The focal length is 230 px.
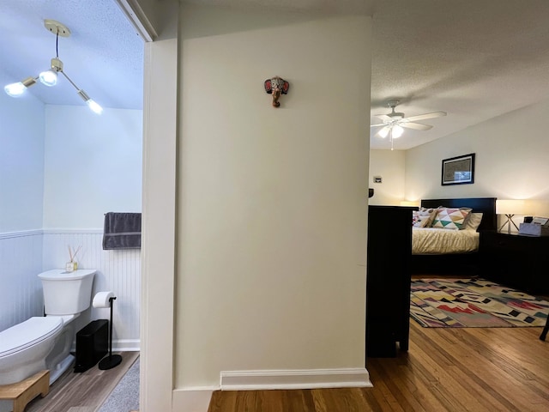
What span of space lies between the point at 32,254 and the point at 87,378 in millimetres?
1208

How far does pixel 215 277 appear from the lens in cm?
130

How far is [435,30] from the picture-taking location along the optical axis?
63.4 inches

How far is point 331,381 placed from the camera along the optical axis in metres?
1.30

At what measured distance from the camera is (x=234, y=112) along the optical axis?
1295 mm

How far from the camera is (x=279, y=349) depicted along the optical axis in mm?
1311

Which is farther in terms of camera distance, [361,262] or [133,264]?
[133,264]

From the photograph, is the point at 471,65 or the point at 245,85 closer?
the point at 245,85

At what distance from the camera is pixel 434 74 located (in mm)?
2262

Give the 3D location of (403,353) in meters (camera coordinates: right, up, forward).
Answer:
(0.93, -1.06, 1.63)

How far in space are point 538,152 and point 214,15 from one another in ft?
14.0

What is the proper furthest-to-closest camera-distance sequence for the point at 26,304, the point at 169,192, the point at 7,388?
1. the point at 26,304
2. the point at 7,388
3. the point at 169,192

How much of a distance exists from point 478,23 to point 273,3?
143 cm

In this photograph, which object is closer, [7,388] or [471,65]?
[7,388]

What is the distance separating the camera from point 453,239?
11.2ft

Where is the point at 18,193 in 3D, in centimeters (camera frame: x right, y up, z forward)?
(-221, 11, 195)

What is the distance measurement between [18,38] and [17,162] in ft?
3.32

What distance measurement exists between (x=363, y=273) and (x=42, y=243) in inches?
113

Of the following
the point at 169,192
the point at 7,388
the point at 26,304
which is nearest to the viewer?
the point at 169,192

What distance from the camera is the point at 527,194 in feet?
10.4

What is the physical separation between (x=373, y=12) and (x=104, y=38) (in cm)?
170

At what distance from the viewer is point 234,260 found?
4.28ft

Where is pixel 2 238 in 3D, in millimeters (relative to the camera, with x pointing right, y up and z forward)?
(-2228, -263, 1847)
